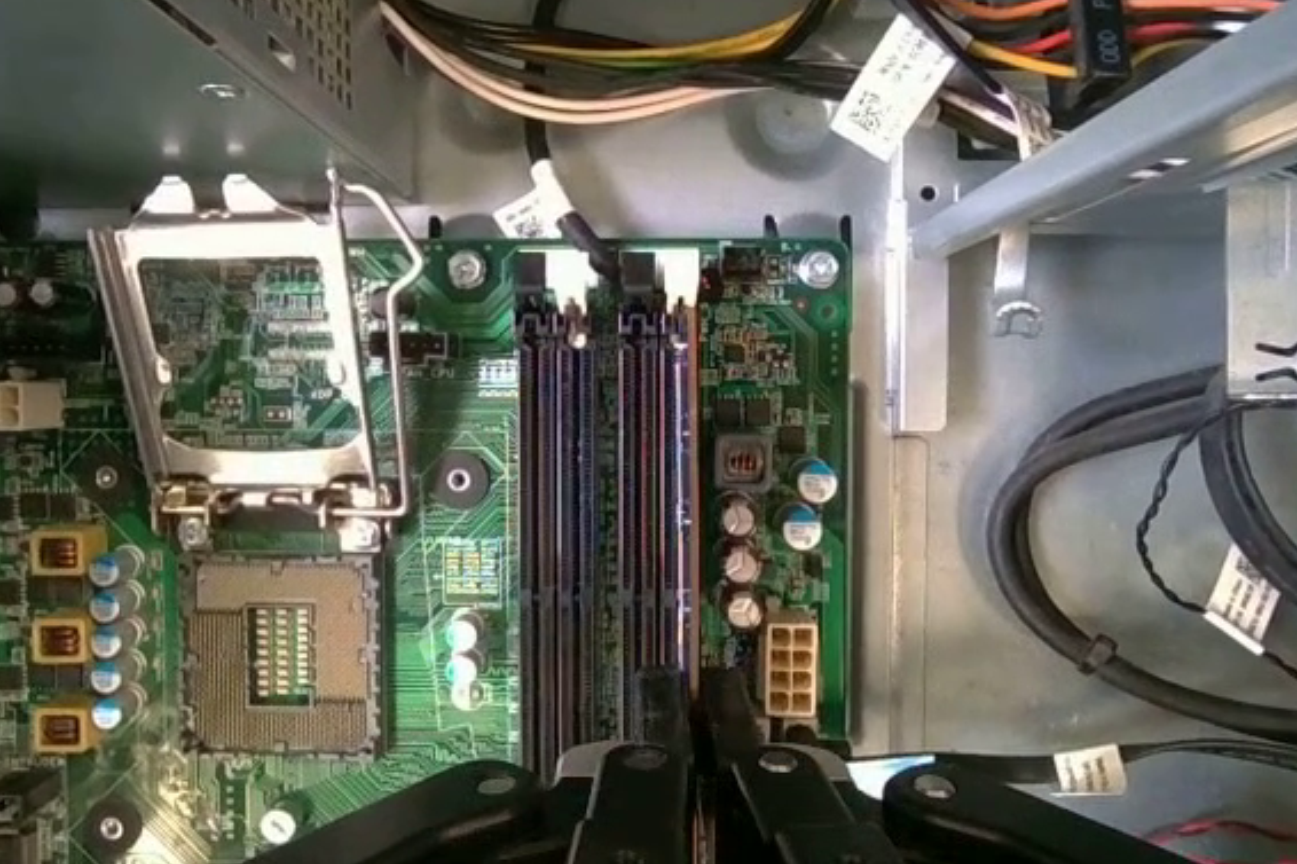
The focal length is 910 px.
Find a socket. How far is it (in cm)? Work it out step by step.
Pixel: (273, 647)
Edge pixels: (279, 560), (279, 748)
Apparent span = 748 - 560 = 188 px
Real span ≈ 4.0 cm
Distance from the camera = focal length * real span / apparent span = 910 * 4.0 / 188 = 19.4 cm
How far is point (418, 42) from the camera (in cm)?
17.4
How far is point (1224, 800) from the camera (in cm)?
19.6
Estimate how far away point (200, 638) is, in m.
0.188
